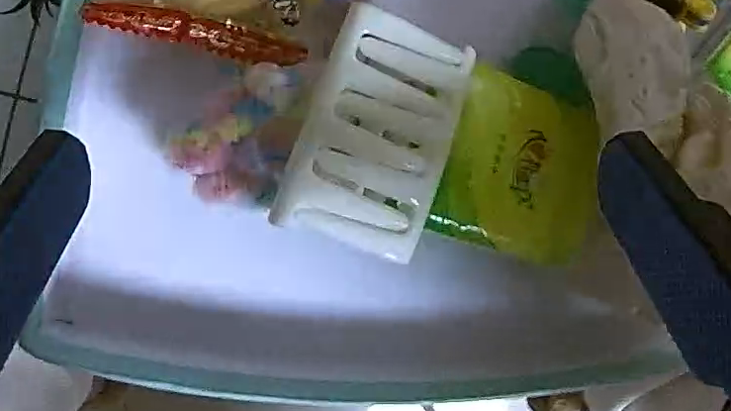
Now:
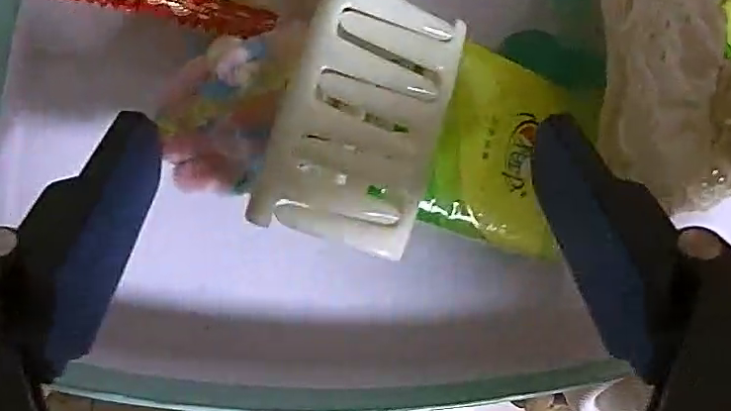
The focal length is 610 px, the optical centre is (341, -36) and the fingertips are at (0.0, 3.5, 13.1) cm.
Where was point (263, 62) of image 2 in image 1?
[298, 87]
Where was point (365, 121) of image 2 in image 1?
[382, 137]
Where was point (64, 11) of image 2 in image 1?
[116, 38]
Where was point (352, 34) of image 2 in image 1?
[370, 58]
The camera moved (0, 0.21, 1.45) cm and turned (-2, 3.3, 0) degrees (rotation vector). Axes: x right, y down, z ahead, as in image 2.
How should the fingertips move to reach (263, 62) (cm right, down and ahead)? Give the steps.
Same point in image 1: (298, 87)
Lens distortion: small
Corrected for the turn = (298, 87) rotated by (2, -3.3, 0) degrees = (263, 66)
Disparity in y = 66 - 62 = 4 px, too small to triangulate
Depth by eye ≈ 12.0 cm
Right of the camera = (x - centre x) · depth / focal length = (263 - 341) · 12.0 / 610 = -1.5 cm
Down from the camera = (y - centre y) · depth / focal length = (62 - (-36)) · 12.0 / 610 = 1.9 cm
From the fingertips = (right, down, depth) - fingertips = (-1.5, 1.9, 12.0) - (0.0, 3.5, 13.1) = (-1.5, -1.6, -1.1) cm
Would the fingertips close on that exact spot? maybe
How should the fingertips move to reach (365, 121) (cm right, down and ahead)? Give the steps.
Same point in image 1: (382, 137)
Lens distortion: too large to triangulate
Depth by eye ≈ 11.3 cm
Right of the camera = (x - centre x) · depth / focal length = (365 - 341) · 11.3 / 610 = 0.4 cm
Down from the camera = (y - centre y) · depth / focal length = (121 - (-36)) · 11.3 / 610 = 2.9 cm
From the fingertips = (right, down, depth) - fingertips = (0.4, 2.9, 11.3) - (0.0, 3.5, 13.1) = (0.4, -0.6, -1.8) cm
Would the fingertips close on that exact spot? yes
